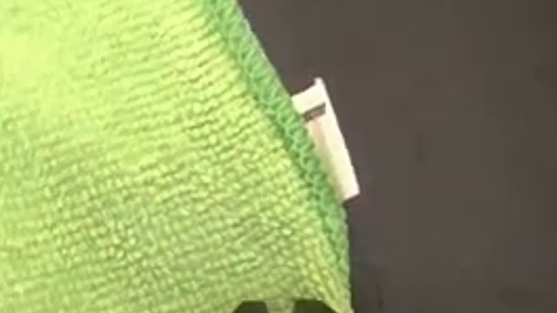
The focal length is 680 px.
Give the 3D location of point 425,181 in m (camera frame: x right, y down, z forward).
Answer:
(0.028, 0.005, 0.137)

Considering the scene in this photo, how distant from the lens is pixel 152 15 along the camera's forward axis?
0.13 metres

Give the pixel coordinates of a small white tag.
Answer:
[324,135]

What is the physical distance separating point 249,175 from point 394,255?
0.04 m

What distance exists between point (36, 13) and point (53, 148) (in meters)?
0.03

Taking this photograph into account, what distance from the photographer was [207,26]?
0.13 meters

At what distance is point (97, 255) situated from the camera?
114 millimetres

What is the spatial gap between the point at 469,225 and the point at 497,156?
0.60 inches

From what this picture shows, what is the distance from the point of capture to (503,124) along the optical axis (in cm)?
14.0

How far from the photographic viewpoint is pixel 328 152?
13.8 centimetres

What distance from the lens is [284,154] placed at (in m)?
0.12

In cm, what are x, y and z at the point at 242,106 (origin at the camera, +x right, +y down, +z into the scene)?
(-0.7, -0.9, 12.3)

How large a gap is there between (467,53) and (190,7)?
0.190ft

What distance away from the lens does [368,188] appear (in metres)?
0.14

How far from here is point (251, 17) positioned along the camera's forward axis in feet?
0.49
